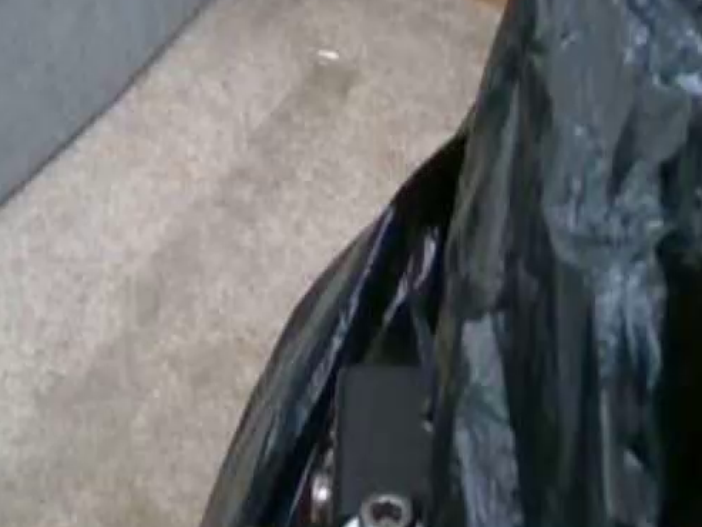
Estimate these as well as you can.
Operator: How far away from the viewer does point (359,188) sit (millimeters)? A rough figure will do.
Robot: ~624 mm
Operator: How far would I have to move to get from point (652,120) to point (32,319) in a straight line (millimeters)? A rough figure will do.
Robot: ~478 mm
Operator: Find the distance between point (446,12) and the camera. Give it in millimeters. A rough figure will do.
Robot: ~836 mm
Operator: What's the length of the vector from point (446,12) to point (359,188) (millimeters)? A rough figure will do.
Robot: ~292 mm
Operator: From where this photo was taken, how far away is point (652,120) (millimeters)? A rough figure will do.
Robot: ~89 mm
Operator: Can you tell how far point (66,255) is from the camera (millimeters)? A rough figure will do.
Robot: ~526 mm
